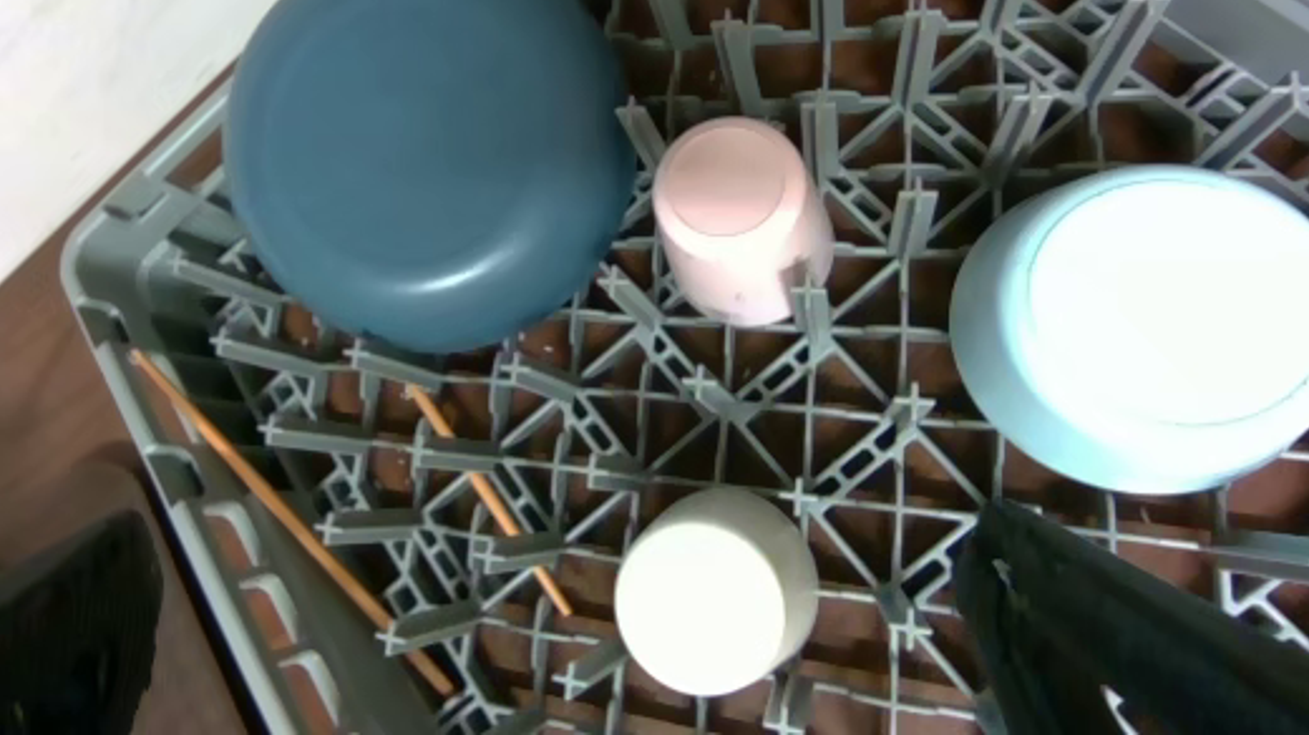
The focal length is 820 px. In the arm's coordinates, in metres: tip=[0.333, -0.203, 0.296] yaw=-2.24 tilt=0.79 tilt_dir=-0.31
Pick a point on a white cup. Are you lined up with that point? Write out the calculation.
White cup: pixel (718, 572)
Where the gripper would land if lowered vertically: (746, 546)
Gap right in the picture ~ -0.010 m
Gap up in the picture ~ -0.008 m
Picture right, in the arm's axes = (cos(yaw), sin(yaw)) = (cos(-2.24), sin(-2.24)) = (-0.620, -0.784)
Picture up, in the arm's axes = (-sin(yaw), cos(yaw)) = (0.784, -0.620)
Move = gap right * picture right + gap up * picture up = -0.010 * (-0.620, -0.784) + (-0.008) * (0.784, -0.620) = (0.000, 0.013) m
Goal = tip + move = (0.333, -0.203) + (0.000, 0.013) = (0.333, -0.190) m
Distance to move = sqrt(0.000**2 + 0.013**2) = 0.013 m
Lined up (within 0.02 m)? 0.013 < 0.02, so yes
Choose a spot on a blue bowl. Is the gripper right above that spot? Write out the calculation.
Blue bowl: pixel (429, 152)
Where the gripper would land if lowered vertically: (746, 546)
Gap right in the picture ~ -0.122 m
Gap up in the picture ~ 0.161 m
Picture right, in the arm's axes = (cos(yaw), sin(yaw)) = (cos(-2.24), sin(-2.24)) = (-0.620, -0.784)
Picture up, in the arm's axes = (-sin(yaw), cos(yaw)) = (0.784, -0.620)
Move = gap right * picture right + gap up * picture up = -0.122 * (-0.620, -0.784) + 0.161 * (0.784, -0.620) = (0.202, -0.004) m
Goal = tip + move = (0.333, -0.203) + (0.202, -0.004) = (0.535, -0.207) m
Distance to move = sqrt(0.202**2 + (-0.004)**2) = 0.202 m
Lined up (within 0.02 m)? 0.202 >= 0.02, so no
